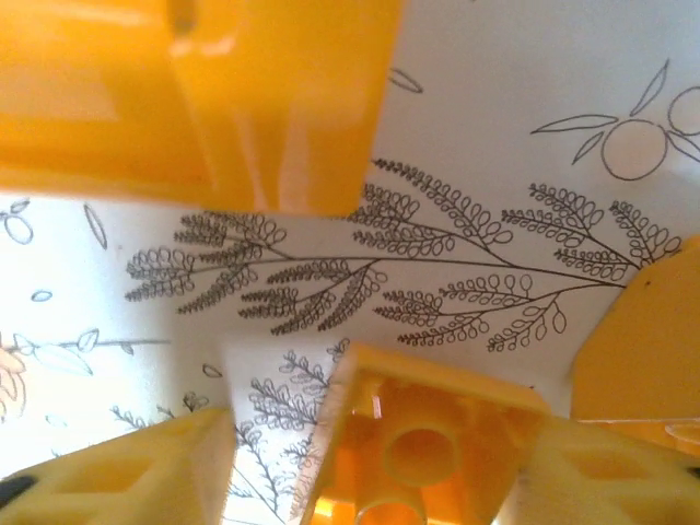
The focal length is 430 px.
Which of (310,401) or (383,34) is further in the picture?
(310,401)

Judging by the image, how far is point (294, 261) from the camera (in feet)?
0.27

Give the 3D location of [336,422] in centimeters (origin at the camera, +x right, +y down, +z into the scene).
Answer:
(-0.4, 3.5, 9.2)

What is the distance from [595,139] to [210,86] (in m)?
0.07

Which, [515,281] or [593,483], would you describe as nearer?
[593,483]

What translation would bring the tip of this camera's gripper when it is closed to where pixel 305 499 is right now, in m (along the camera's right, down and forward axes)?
(-0.012, 0.020, 0.007)

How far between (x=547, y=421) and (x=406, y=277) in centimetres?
3.8

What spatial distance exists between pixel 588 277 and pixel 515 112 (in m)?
0.04

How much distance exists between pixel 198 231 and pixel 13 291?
0.130 feet

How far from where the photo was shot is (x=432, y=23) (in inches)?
2.70

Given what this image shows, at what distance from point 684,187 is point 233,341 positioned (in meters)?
0.09

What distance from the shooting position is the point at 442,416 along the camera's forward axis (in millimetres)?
84

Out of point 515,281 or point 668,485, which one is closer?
point 668,485

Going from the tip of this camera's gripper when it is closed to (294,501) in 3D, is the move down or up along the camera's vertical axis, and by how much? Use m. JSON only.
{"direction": "down", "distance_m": 0.021}

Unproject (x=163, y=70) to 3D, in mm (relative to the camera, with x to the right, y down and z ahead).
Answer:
(-29, -29, 65)

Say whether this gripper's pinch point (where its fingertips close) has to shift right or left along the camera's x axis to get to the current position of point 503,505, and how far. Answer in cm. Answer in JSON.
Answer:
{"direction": "right", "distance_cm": 2.8}

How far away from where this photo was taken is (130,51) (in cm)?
6.3

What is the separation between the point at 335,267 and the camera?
8.2 cm

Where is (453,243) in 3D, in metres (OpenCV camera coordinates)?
(0.019, -0.004, 0.080)

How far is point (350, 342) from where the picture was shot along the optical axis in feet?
0.28

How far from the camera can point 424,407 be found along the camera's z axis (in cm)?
8.5

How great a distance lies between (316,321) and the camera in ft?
0.28

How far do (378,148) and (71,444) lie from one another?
93 mm

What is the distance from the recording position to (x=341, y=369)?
89 millimetres

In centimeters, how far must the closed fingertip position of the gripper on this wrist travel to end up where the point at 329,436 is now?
0.7
